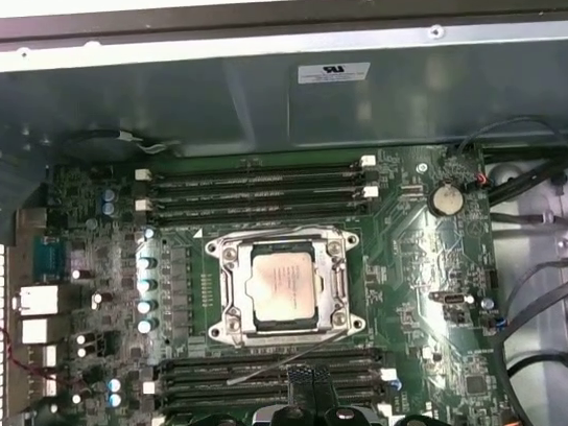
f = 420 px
1. How far into the scene is the spot at pixel (231,279), counting from the camera, in mm?
about 271 mm
2. is the motherboard seen at (415,273) closer than 100 mm to the camera
Answer yes or no.
no
3. Where along the depth axis is the cpu seen at (281,286), counting from the camera, in mm?
about 267 mm
4. does the spot at pixel (247,129) sit closer to the lens than the spot at pixel (146,32) does
Answer yes or no.
no
5. What distance separates the cpu seen at (281,286) from the motherboard seen at (415,273), in mm?
about 90 mm
6. How far away from the viewer does the spot at pixel (422,50) sit, in mm?
about 144 mm
7. Is the spot at pixel (196,55) nearer to the point the photo was taken from than the spot at pixel (444,220)? Answer yes or no.
yes
8. Between the spot at pixel (231,279) and the spot at pixel (522,307), what's the distance, in mm?
about 203 mm
